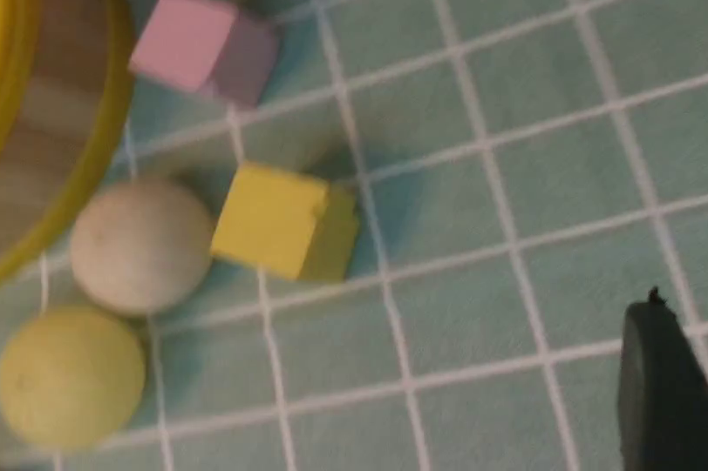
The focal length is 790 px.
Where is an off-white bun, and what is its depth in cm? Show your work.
Pixel: (141, 259)
Endpoints: (141, 180), (141, 314)
Span in pixels = 314 − 180 = 134 px
Actual span ≈ 4.8 cm
Distance from the camera = focal length × actual span / span in pixels = 790 × 4.8 / 134 = 28.3 cm
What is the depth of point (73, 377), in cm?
26.7
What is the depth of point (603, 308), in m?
0.254
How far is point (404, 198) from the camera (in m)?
0.286
